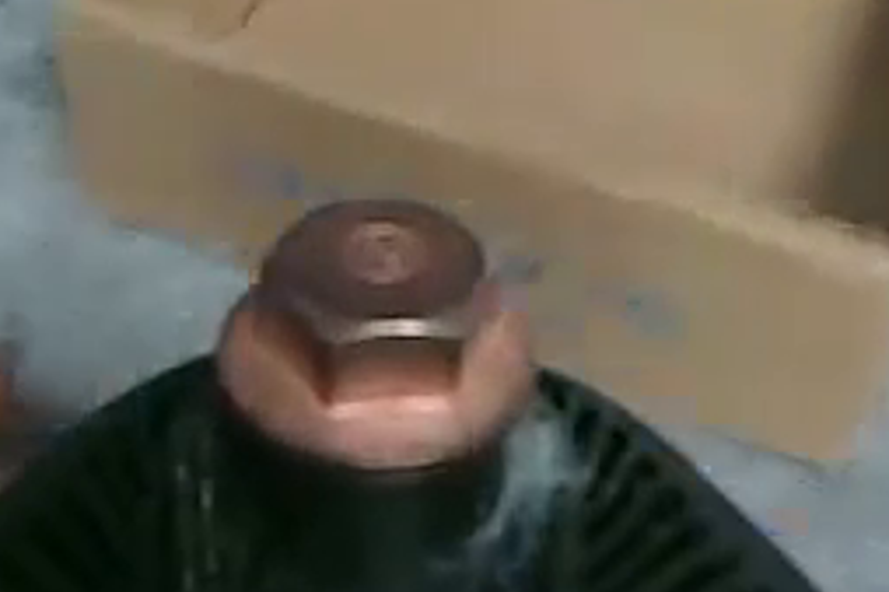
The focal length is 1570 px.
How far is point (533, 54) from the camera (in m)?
0.35
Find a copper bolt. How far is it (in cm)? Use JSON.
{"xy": [372, 348], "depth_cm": 10.0}
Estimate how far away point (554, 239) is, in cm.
25.8
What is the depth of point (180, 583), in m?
0.10
